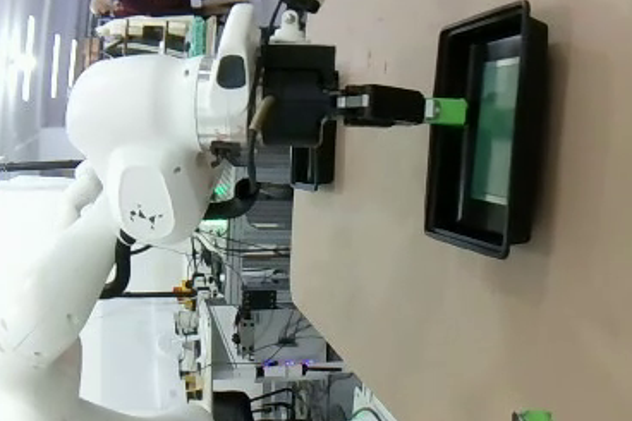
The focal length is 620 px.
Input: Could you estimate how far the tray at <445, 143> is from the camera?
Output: About 21.5 inches from the camera.
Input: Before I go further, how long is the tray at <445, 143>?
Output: Around 7.8 inches long.
